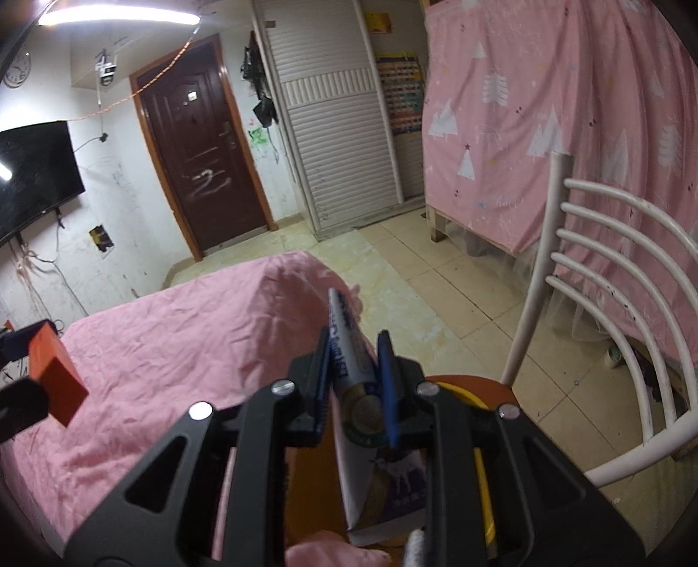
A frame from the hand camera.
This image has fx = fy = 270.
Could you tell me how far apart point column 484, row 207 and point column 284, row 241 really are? 1.63 m or so.
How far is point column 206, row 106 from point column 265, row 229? 1.35 m or so.
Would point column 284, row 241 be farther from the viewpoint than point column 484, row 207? yes
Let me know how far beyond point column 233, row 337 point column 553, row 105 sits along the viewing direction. That's about 0.42 m.
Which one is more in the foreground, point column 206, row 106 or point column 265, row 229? Point column 206, row 106 is the nearer one.
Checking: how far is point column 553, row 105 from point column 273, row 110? They're about 1.60 m apart.
